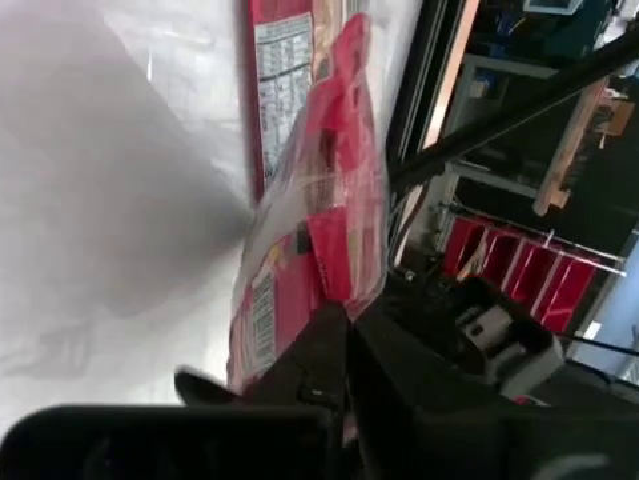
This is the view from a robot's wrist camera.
What's the camera depth reading for the bag at (316, 228) in cm? 11 centimeters
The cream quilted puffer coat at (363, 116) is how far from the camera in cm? I don't see the cream quilted puffer coat anywhere in the frame.
